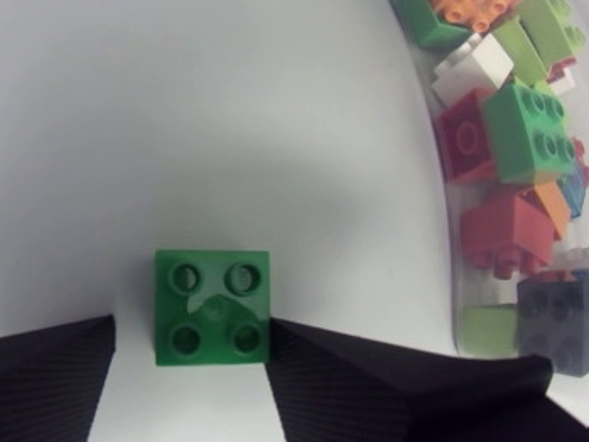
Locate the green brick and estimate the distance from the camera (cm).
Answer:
(211, 306), 10.0 cm

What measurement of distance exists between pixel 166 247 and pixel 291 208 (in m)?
0.04

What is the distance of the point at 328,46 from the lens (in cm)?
15.4

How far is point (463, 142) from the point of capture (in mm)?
147

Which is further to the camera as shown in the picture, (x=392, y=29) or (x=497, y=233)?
(x=392, y=29)

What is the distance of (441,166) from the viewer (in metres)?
0.16

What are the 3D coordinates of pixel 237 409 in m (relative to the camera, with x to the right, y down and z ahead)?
(-0.016, 0.061, 0.113)

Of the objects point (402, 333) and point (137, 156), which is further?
point (402, 333)

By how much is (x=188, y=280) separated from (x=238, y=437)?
0.06 m

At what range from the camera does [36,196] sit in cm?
10.1

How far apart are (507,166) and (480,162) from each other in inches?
0.61

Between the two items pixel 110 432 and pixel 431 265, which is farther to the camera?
pixel 431 265

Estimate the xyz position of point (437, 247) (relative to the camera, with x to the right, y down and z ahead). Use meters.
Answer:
(0.061, 0.010, 0.154)

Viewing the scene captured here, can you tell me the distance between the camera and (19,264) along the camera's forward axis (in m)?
0.10

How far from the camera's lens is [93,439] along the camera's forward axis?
0.309 ft

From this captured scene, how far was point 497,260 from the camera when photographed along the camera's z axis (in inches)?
5.10

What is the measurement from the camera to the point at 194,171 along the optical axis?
12.2cm

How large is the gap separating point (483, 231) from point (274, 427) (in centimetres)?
10.4
